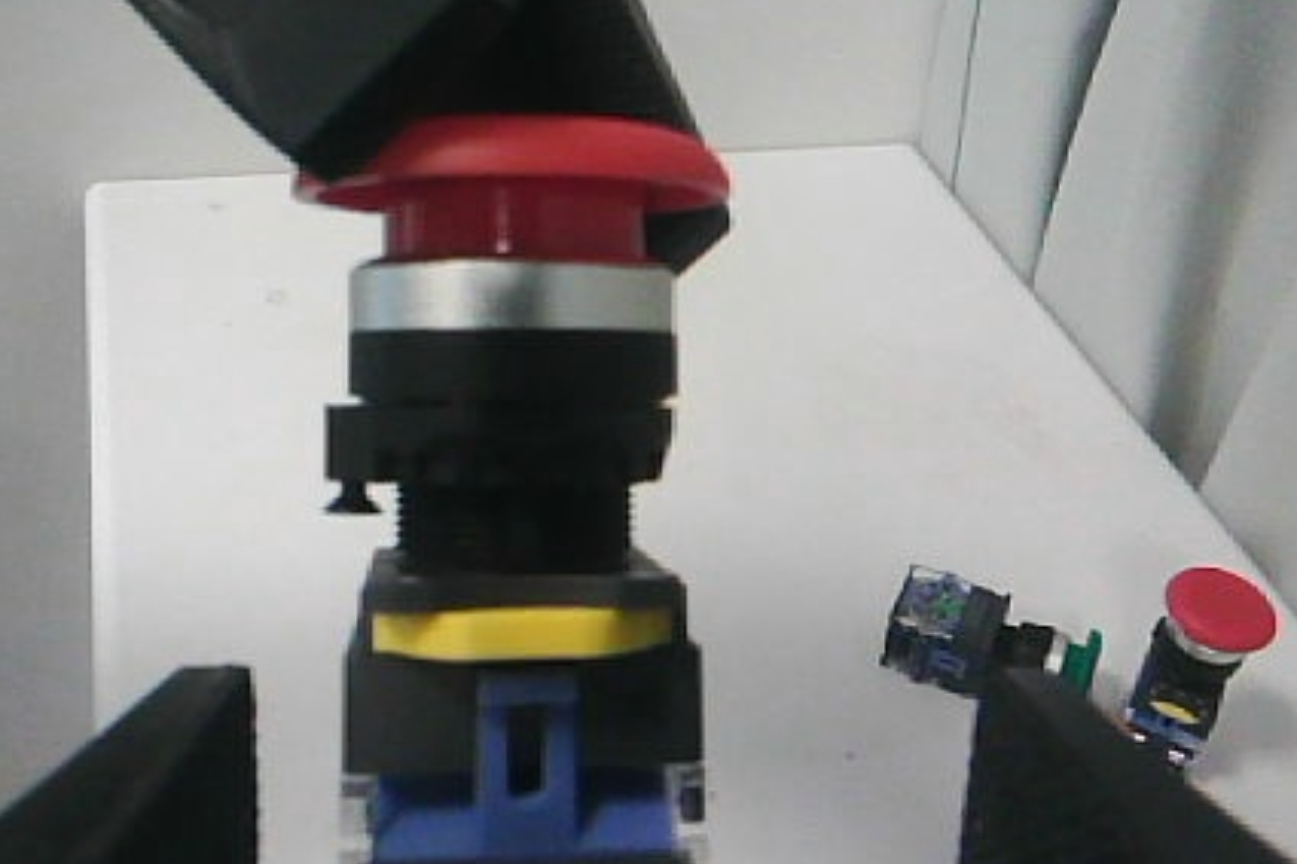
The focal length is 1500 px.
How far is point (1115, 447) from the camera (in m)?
0.721
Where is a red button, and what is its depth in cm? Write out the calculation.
Location: (1216, 602)
Endpoints: (1170, 612), (1274, 612)
Span in the image = 1274 - 1170 = 104 px
Real span ≈ 3.7 cm
Distance from the camera = focal length * real span / span in the image = 1500 * 3.7 / 104 = 53.4 cm
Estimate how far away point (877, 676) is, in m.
0.596
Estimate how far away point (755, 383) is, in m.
0.731
